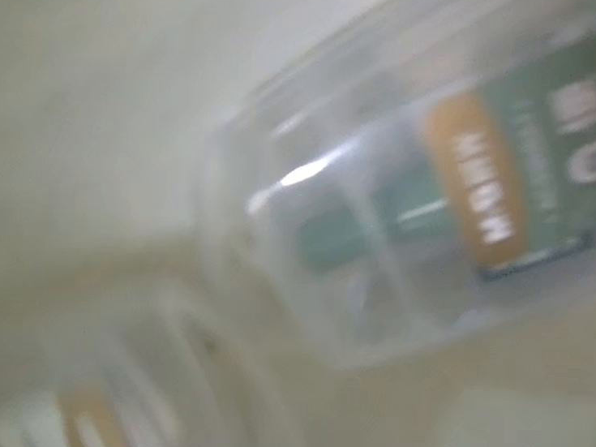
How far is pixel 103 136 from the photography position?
0.386 feet

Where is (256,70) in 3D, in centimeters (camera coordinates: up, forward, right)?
(2.5, 10.6, -0.6)

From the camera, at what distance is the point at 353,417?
0.10 metres

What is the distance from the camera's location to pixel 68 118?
0.12 meters

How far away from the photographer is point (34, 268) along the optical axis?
0.12m

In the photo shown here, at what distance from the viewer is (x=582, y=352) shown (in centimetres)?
8.2

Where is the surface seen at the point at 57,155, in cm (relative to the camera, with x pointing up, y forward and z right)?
(1.2, 12.2, -4.7)

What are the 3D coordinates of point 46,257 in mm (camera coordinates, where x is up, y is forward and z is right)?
(-7, 121, -50)

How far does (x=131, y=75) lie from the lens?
0.12 m

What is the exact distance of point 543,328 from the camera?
0.278 ft

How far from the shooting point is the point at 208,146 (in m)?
0.11

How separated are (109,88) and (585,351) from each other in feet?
0.33

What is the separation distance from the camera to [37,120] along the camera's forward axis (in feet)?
0.41
